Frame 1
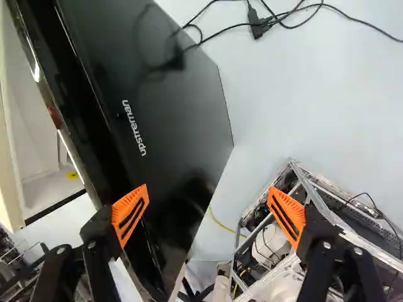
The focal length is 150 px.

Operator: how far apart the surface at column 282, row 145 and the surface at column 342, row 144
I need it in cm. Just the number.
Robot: 28.4
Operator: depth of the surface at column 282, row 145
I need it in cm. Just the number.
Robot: 83.9
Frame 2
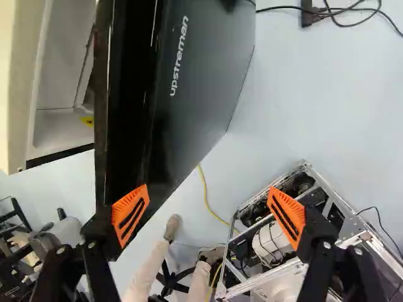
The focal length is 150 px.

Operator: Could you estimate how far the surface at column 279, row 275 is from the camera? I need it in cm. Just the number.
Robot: 42.2
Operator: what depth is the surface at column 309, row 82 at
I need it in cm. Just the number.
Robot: 72.0
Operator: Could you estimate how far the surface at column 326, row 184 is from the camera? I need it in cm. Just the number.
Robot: 54.5
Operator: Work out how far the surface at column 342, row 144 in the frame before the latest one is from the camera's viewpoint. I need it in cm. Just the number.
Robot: 76.3
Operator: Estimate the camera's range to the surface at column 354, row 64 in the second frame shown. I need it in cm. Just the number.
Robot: 65.7
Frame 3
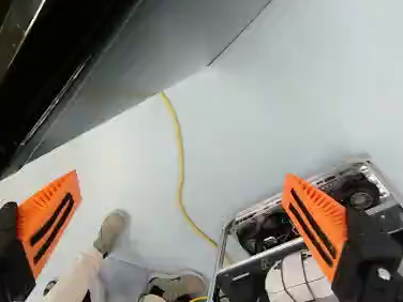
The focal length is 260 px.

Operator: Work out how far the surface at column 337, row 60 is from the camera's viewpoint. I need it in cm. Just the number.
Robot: 78.7
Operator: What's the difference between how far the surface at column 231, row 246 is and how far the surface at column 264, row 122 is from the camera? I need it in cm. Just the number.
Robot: 19.3
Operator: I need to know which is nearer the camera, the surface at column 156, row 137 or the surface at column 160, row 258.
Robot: surface at column 156, row 137
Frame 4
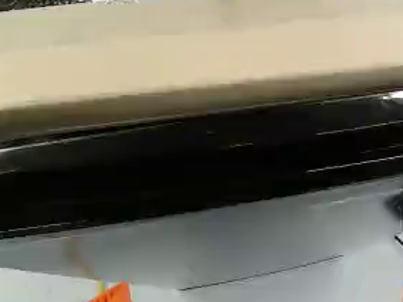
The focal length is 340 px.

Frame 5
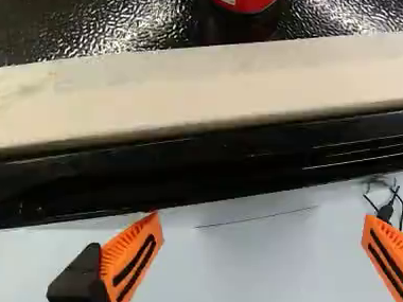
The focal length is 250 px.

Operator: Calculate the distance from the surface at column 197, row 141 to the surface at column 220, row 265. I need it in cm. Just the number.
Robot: 80.6
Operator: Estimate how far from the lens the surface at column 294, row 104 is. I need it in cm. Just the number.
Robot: 14.7
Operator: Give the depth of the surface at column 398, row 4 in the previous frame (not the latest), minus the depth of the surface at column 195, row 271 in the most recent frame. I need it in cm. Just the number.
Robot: -68.5
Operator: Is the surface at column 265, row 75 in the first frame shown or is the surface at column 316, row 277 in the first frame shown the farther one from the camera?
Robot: surface at column 265, row 75 in the first frame shown
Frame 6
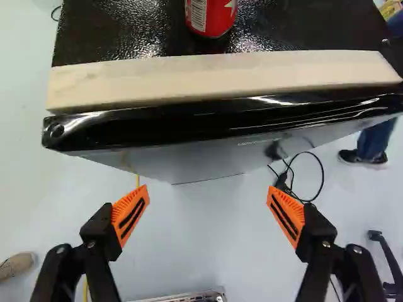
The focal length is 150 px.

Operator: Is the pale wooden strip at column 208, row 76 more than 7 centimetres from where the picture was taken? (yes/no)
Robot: yes
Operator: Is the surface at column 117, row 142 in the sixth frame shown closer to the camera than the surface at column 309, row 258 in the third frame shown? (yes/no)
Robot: yes
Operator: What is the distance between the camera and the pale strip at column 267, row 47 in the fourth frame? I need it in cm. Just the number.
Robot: 17.1
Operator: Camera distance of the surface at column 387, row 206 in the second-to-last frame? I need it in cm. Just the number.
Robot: 82.6
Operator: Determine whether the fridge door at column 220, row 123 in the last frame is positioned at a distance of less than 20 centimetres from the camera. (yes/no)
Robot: yes
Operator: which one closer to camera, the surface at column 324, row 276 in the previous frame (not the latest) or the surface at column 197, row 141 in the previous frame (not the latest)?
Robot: surface at column 197, row 141 in the previous frame (not the latest)
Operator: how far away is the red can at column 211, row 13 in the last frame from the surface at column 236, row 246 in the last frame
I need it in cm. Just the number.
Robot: 98.4
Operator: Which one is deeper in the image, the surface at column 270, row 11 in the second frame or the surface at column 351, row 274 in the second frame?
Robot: surface at column 270, row 11 in the second frame
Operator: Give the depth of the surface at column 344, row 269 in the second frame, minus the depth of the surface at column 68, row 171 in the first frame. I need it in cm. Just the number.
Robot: -29.1
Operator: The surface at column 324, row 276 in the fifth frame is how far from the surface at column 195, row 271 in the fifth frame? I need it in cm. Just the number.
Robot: 44.6
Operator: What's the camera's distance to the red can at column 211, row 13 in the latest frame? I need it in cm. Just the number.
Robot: 14.9
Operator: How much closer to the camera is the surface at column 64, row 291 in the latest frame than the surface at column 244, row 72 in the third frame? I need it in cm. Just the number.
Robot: 76.7
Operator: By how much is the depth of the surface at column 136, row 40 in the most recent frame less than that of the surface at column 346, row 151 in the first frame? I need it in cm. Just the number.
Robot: 59.8
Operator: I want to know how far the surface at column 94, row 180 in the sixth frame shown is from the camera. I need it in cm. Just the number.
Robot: 86.7
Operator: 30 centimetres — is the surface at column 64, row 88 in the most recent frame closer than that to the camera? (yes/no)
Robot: yes
